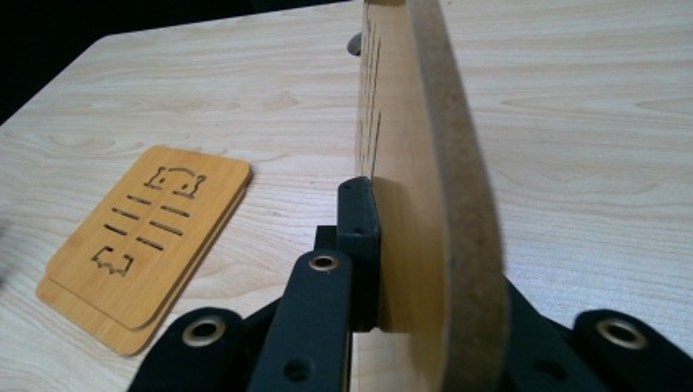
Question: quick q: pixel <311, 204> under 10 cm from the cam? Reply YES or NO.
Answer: NO.

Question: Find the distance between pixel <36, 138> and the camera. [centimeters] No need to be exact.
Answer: 46 cm.

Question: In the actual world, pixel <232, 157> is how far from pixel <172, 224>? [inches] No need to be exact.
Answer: approx 3 in

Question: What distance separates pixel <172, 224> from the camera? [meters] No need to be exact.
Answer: I'd say 0.27 m.

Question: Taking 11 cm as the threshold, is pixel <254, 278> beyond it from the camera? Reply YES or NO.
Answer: YES.

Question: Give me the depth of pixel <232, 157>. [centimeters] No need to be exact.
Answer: Maybe 31 cm.

